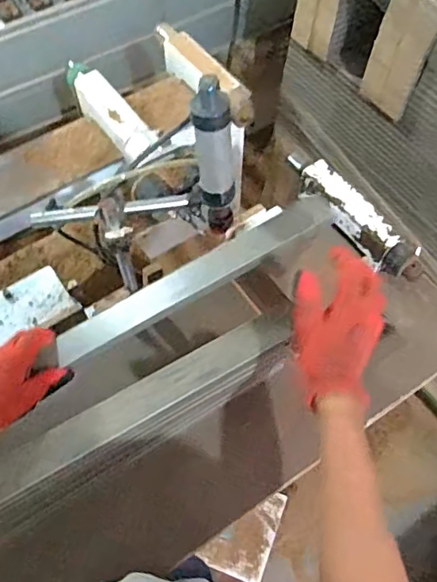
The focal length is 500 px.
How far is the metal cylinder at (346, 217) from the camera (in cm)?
82.4
